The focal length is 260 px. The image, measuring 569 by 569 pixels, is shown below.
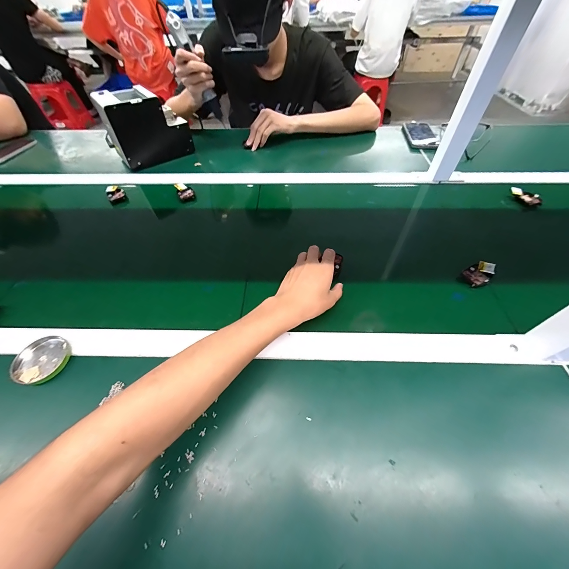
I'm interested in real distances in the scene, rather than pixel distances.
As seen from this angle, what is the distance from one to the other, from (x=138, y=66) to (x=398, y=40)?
2.08m

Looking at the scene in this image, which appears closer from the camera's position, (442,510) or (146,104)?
(442,510)

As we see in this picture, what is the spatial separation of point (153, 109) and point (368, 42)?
2.26 m

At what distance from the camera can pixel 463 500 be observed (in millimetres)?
262

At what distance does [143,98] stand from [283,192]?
393 millimetres

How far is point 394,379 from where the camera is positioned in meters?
0.34

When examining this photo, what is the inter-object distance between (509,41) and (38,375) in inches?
34.64

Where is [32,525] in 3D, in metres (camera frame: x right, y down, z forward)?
(-0.149, 0.142, 0.153)

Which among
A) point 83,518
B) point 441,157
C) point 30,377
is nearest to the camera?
point 83,518

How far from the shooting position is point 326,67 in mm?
790

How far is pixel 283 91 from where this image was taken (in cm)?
86.2

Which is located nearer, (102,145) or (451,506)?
(451,506)

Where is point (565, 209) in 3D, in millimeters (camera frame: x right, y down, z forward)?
(581, -156, 535)

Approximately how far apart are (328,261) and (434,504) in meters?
0.30

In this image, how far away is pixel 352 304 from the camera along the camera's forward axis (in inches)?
16.32

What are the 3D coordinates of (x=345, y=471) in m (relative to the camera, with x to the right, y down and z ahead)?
(0.067, 0.202, 0.280)

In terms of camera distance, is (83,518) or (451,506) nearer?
(83,518)

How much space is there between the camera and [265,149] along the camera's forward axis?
29.51 inches

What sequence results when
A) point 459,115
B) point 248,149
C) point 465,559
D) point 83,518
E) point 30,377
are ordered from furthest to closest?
point 248,149
point 459,115
point 30,377
point 465,559
point 83,518

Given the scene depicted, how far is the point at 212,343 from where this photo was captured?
0.27 m

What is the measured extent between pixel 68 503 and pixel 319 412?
235 millimetres

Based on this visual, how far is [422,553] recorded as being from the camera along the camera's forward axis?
24.3 centimetres

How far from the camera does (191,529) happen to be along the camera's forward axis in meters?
0.25
